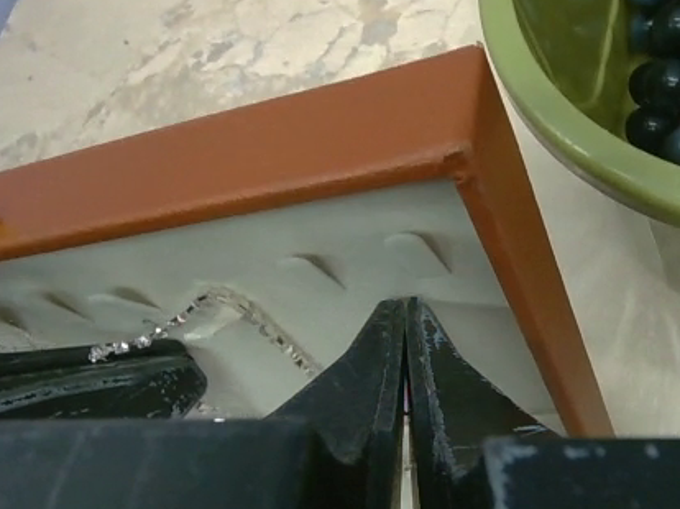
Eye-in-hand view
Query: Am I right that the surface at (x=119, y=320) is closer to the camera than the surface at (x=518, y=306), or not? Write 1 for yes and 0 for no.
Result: 0
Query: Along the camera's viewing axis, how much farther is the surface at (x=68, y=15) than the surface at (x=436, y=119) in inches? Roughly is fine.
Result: 19 in more distance.
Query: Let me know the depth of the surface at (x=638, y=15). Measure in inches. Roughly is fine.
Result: Looks like 10 in.
